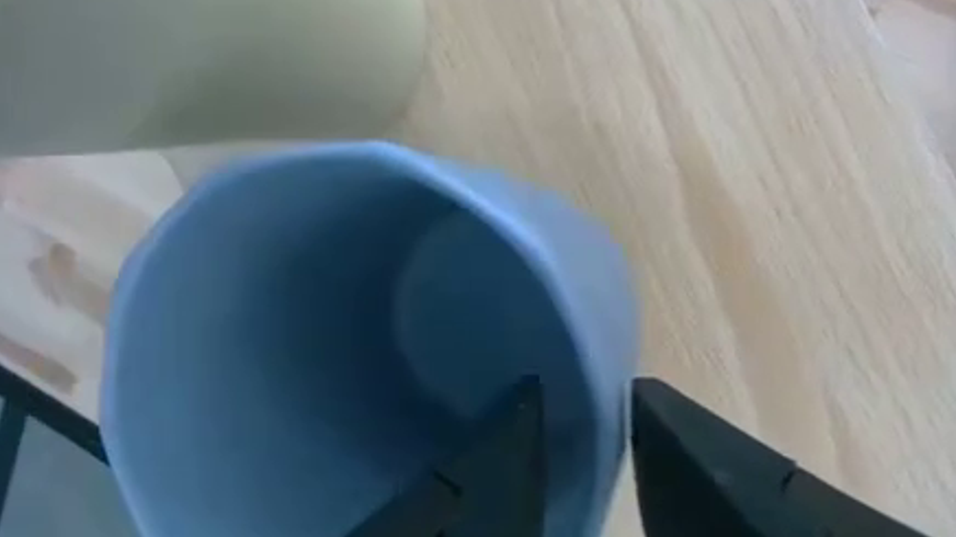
[request] Which way is the yellowish cup at (145, 3) from the gripper, left or right?
[reply] Left.
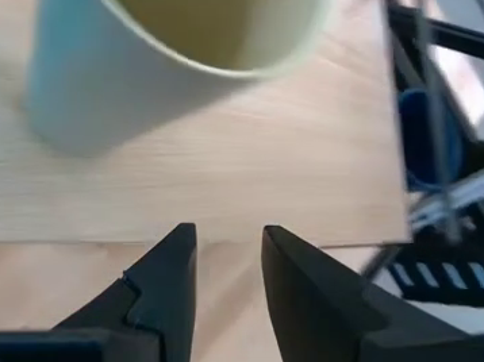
[request] Which way is the yellowish cup at (160, 12) from the gripper, left or right?
[reply] Left.
